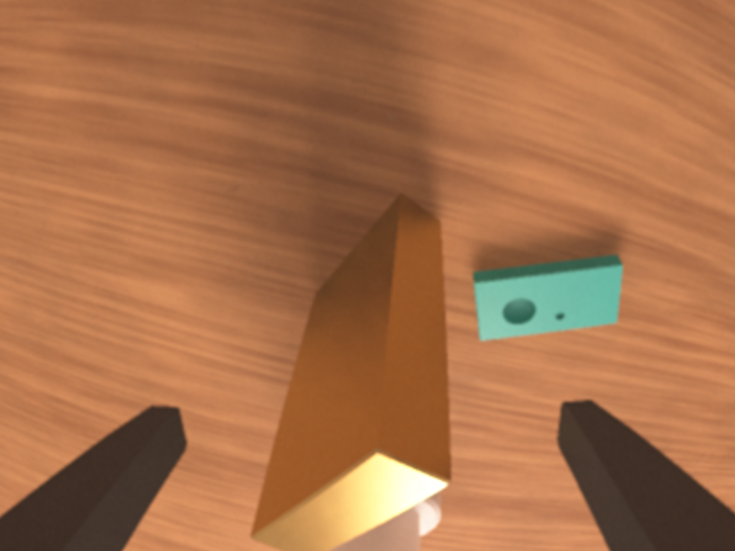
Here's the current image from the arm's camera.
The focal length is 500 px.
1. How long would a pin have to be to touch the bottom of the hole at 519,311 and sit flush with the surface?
Roughly 5 millimetres.
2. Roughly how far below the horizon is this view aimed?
Roughly 55 deg.
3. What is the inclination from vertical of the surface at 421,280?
Roughly 0 deg.
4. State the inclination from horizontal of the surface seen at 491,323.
Roughly 0 deg.
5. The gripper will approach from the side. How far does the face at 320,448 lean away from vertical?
Roughly 0 deg.
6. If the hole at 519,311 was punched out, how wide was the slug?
Roughly 16 millimetres.
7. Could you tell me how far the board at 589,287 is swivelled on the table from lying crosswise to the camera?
Roughly 12 deg.
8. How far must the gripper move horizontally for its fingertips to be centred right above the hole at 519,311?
Roughly 73 millimetres.
